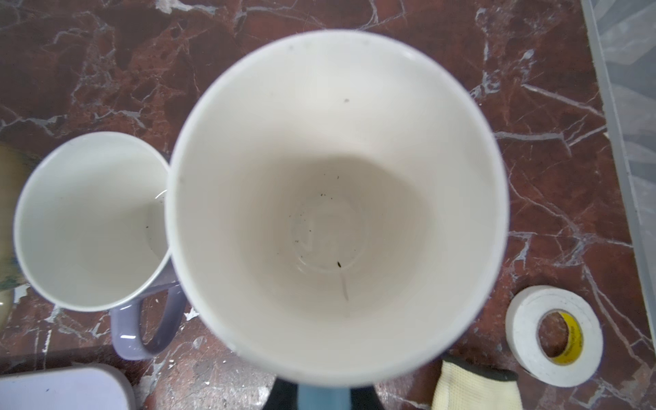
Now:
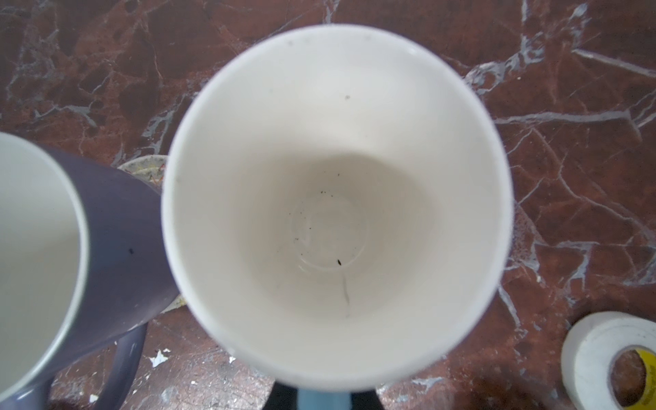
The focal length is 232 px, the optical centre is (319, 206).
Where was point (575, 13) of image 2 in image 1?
[524, 56]
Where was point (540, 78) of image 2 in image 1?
[496, 105]
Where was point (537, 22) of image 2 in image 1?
[495, 61]
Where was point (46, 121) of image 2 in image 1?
[103, 122]
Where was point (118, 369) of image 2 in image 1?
[169, 311]
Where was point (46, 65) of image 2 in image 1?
[104, 77]
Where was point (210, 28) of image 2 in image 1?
[239, 53]
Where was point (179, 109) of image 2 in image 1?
hidden
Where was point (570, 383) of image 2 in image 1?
[510, 338]
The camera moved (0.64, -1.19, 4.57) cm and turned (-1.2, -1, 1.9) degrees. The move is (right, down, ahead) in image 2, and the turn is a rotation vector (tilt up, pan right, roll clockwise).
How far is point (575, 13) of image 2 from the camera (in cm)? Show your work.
Match in image 1: (524, 56)
Lens distortion: small, but non-square pixels can throw off triangulation
Estimated depth ≈ 18.2 cm
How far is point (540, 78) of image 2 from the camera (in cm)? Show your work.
Match in image 1: (496, 105)
Lens distortion: small, but non-square pixels can throw off triangulation
Estimated depth ≈ 17.7 cm
